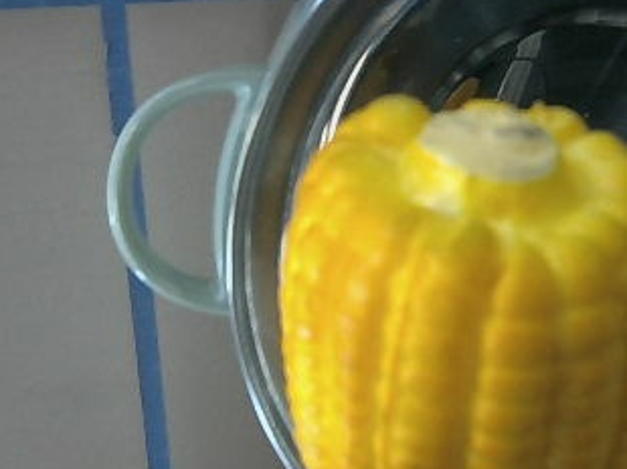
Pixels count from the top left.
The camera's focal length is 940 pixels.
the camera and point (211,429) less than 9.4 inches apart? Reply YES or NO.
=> NO
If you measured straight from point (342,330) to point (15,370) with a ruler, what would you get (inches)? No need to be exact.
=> Approximately 14 inches
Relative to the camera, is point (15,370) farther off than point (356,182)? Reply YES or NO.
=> YES
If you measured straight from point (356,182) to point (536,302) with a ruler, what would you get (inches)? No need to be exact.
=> Approximately 1 inch
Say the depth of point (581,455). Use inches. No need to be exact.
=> Approximately 4 inches
